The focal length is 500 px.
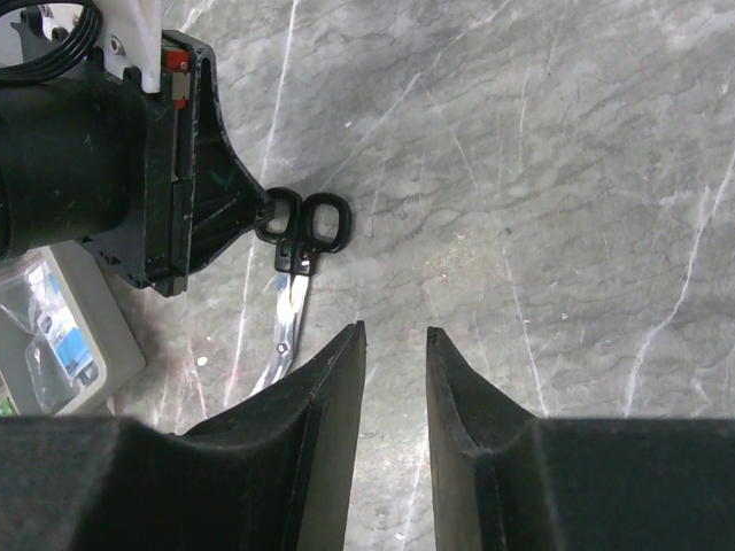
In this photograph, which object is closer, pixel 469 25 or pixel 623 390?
pixel 623 390

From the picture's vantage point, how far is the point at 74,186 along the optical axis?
173 millimetres

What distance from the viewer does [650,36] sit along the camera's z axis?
0.209m

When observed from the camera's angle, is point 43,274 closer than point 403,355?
No

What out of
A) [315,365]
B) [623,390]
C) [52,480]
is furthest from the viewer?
[623,390]

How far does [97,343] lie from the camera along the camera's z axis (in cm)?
31.4

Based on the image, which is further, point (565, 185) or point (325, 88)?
point (325, 88)

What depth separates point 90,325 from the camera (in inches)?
12.54

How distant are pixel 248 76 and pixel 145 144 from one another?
148 mm

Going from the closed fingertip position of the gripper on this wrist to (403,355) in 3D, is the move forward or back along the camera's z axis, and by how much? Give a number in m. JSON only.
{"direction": "forward", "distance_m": 0.114}

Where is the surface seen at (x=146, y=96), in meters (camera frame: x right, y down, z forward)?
(-0.072, -0.059, 0.170)

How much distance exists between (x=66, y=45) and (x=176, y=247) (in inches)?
3.13

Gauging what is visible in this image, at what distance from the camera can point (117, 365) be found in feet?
1.040

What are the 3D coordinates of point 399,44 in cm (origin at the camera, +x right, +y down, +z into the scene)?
(1.7, -12.2, 26.1)

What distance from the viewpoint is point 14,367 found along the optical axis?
0.357 m

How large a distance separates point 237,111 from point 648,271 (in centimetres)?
24.5

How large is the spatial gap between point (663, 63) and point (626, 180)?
53 millimetres

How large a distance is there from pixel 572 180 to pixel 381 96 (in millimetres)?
110

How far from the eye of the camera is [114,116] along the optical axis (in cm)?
18.0

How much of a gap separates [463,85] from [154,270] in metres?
0.167

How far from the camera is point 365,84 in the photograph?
0.886 ft

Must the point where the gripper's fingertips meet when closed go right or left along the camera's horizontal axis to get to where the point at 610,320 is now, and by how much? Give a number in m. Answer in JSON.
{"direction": "right", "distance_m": 0.104}

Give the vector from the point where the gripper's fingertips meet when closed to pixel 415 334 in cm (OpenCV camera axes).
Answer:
(1.8, 1.3, 11.2)

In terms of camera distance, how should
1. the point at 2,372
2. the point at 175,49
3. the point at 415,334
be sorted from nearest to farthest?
the point at 175,49 < the point at 415,334 < the point at 2,372

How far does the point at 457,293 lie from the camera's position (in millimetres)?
250

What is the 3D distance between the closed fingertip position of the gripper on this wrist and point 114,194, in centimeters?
11.4

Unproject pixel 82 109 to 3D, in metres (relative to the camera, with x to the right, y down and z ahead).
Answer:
(-0.096, -0.056, 0.175)
